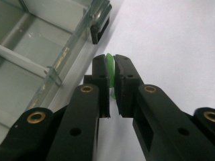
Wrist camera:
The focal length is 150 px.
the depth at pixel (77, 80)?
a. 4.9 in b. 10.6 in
a. 4.9 in
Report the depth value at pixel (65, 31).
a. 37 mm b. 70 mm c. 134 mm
c. 134 mm
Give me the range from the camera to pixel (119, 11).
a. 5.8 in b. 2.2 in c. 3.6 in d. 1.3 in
a. 5.8 in
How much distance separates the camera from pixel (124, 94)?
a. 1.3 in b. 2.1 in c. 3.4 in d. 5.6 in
c. 3.4 in
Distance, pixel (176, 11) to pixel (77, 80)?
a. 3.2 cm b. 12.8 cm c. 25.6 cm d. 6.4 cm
b. 12.8 cm
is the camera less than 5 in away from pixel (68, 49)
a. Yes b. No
a. Yes
